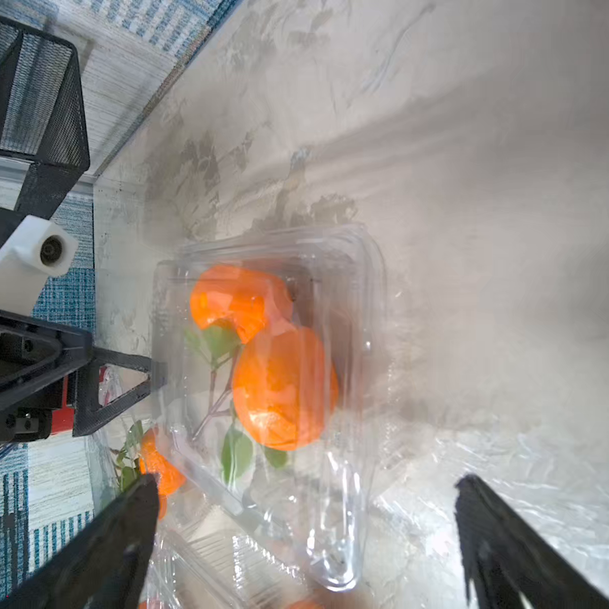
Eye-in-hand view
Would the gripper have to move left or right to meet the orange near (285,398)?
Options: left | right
left
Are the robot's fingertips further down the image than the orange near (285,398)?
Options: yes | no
yes
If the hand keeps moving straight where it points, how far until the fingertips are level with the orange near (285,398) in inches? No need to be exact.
3 inches
